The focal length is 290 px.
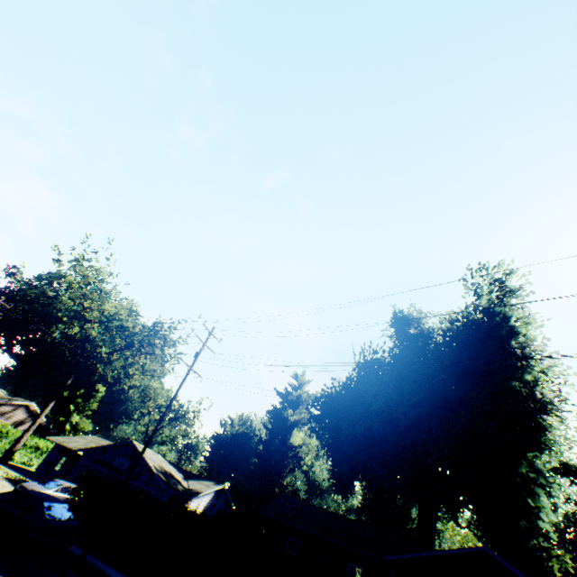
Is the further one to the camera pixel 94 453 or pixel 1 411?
pixel 1 411

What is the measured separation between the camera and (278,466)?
1537 inches

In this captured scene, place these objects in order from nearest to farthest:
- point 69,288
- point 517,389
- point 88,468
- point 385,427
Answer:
point 517,389
point 88,468
point 385,427
point 69,288

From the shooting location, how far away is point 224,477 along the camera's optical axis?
63312 mm

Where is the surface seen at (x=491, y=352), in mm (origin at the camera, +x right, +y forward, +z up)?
(17507, 24844, -5473)

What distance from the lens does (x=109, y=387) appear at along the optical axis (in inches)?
2621

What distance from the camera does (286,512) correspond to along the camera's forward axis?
2556cm

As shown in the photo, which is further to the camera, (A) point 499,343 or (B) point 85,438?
(B) point 85,438

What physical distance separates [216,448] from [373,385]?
148ft

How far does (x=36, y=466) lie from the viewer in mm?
38500

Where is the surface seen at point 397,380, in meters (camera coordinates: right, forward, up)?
(9.17, 24.36, -7.73)

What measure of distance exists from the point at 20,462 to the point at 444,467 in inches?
2046

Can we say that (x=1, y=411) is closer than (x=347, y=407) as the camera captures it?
No

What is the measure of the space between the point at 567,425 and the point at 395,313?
2145 cm

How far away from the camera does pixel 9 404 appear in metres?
40.7

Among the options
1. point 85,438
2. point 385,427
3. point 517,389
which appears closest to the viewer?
point 517,389

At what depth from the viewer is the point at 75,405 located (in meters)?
59.6

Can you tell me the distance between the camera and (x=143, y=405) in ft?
167

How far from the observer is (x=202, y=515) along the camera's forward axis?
1404cm

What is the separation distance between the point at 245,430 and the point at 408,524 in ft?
118

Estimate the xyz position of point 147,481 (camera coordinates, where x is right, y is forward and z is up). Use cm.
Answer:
(-1225, 2505, -1679)

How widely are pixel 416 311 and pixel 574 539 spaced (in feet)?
115

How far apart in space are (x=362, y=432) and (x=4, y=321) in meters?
74.0
